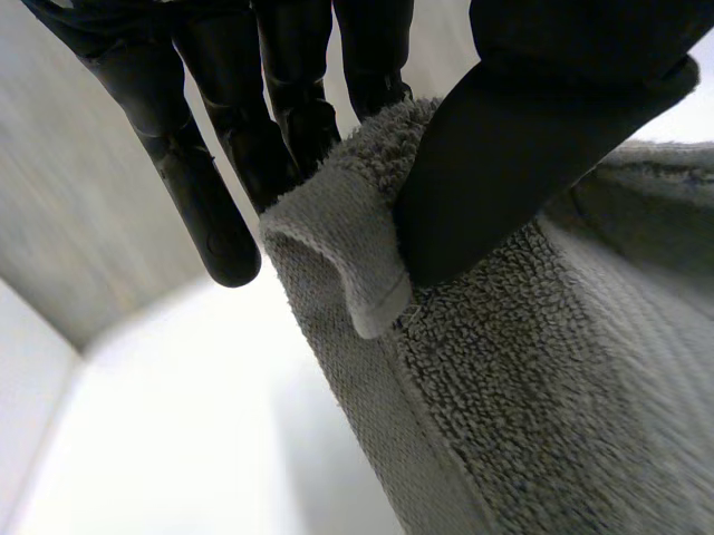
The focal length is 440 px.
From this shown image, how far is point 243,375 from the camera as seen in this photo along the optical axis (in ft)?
1.331

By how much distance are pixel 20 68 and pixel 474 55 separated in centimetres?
56.1

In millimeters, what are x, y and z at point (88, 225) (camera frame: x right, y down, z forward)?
(-344, -58, 555)

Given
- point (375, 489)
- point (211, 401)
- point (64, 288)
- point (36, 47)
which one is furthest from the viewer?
point (64, 288)

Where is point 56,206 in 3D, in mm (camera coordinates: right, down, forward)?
(-372, -80, 535)

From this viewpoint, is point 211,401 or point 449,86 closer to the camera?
point 211,401

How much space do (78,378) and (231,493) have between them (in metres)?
0.371

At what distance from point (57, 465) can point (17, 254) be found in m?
0.279

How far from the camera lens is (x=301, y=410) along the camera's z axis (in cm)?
33.5

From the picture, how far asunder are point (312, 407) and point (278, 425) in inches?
1.17

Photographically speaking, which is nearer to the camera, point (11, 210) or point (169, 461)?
point (169, 461)

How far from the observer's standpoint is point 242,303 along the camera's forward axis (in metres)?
0.525

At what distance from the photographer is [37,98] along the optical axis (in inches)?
19.11

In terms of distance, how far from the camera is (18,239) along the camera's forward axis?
537 mm

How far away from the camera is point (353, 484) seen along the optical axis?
265 millimetres

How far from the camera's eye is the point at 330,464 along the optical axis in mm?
284

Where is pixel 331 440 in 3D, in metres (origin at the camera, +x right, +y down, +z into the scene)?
(-0.018, 0.116, 0.299)

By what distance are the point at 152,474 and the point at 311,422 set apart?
0.476ft

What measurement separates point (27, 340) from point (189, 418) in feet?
0.914

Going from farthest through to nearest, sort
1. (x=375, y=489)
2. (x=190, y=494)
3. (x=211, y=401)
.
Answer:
(x=211, y=401)
(x=190, y=494)
(x=375, y=489)

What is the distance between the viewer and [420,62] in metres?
0.604

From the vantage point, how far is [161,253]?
59.7 cm

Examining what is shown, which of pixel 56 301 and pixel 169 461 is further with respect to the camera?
pixel 56 301
